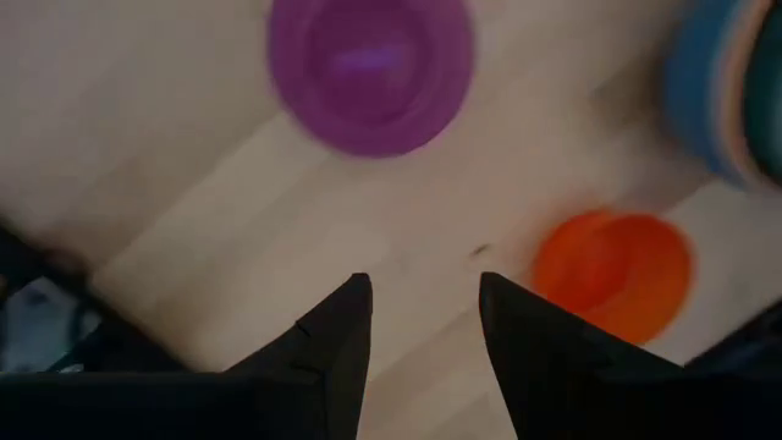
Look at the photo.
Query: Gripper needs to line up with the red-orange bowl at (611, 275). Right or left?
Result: right
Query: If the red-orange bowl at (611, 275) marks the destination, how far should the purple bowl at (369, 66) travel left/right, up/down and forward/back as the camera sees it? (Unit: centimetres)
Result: right 20.5 cm / down 15.0 cm / forward 7.6 cm
